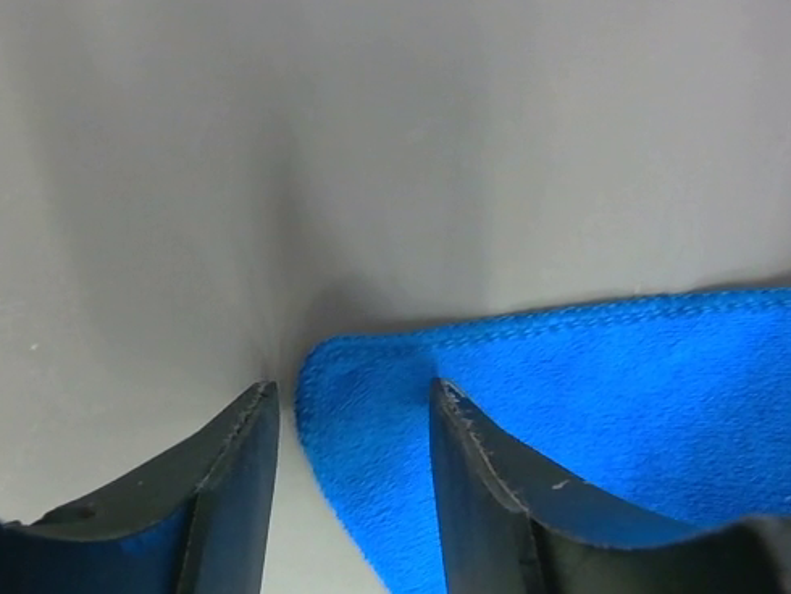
Would you say the blue terry towel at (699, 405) is left or right of the gripper?

right

Give the along-axis distance from the fingertip plane to the blue terry towel. [cm]

0.7

